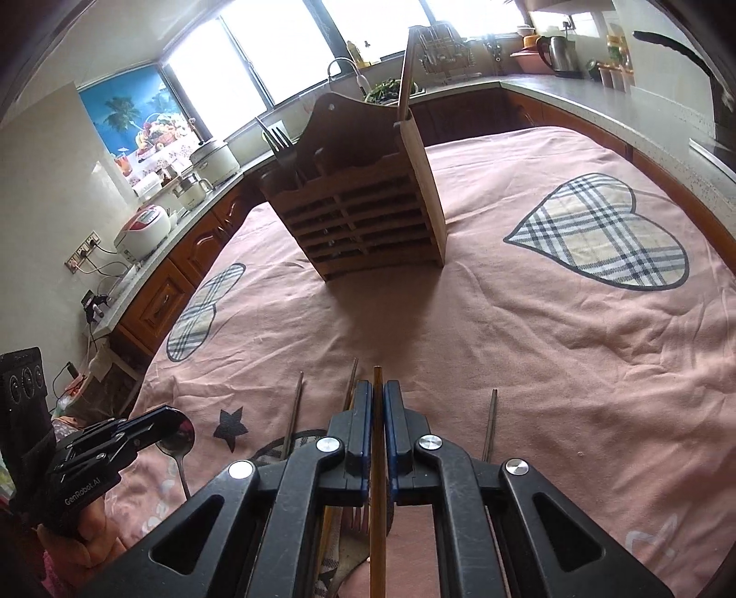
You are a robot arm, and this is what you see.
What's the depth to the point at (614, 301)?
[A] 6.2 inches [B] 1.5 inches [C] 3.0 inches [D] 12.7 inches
A
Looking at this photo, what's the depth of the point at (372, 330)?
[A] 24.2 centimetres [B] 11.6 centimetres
A
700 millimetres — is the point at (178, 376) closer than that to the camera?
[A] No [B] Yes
B
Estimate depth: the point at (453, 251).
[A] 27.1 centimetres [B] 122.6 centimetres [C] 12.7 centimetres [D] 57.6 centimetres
A
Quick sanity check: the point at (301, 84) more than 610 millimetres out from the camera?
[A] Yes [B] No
A
